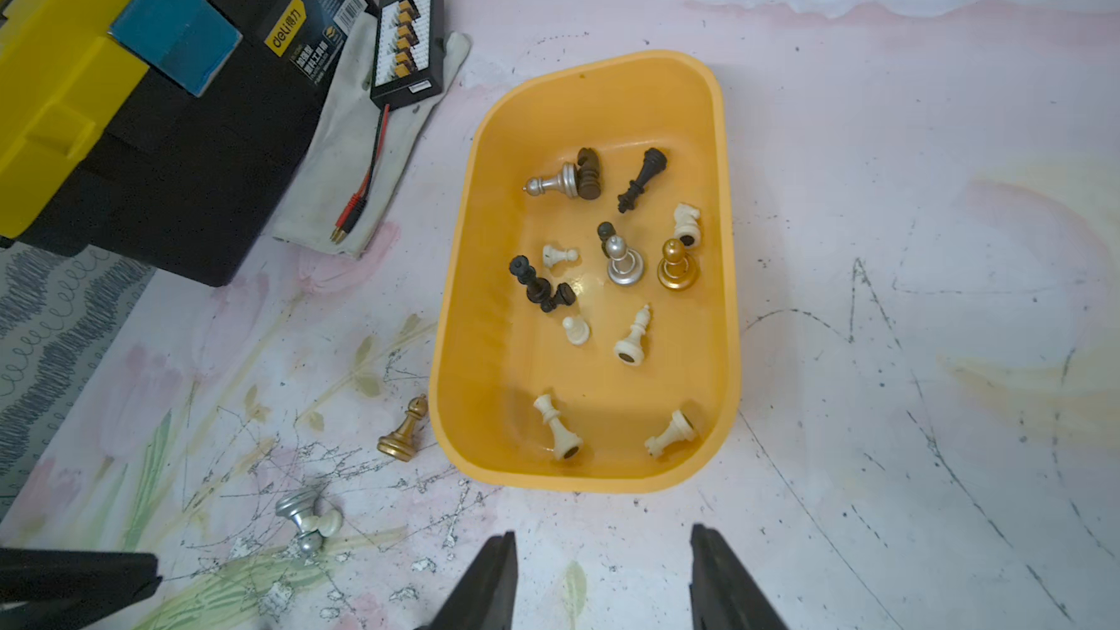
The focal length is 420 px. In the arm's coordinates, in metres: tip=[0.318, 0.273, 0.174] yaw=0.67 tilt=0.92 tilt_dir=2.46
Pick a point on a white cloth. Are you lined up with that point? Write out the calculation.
White cloth: pixel (353, 140)
Going straight down, the gripper lands at: (676, 533)
Error right in the picture ≈ -0.282 m
Error up in the picture ≈ 0.313 m
Picture right, in the arm's axes = (cos(yaw), sin(yaw)) = (cos(0.67), sin(0.67)) = (0.784, 0.621)
Picture up, in the arm's axes = (-sin(yaw), cos(yaw)) = (-0.621, 0.784)
Move = error right × picture right + error up × picture up = -0.282 × (0.784, 0.621) + 0.313 × (-0.621, 0.784) = (-0.415, 0.070) m
New position = tip + move = (0.318, 0.273) + (-0.415, 0.070) = (-0.097, 0.343) m
Distance to move = √((-0.415)² + 0.070²) = 0.421 m
Lined up (within 0.02 m)? 0.421 ≥ 0.02, so no
